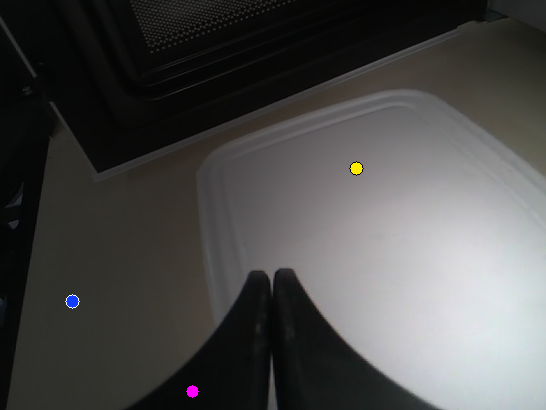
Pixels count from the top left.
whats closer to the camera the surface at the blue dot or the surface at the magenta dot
the surface at the magenta dot
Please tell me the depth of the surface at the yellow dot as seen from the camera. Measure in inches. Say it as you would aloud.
eleven inches
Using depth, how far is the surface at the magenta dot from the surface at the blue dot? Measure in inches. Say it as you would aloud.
nine inches
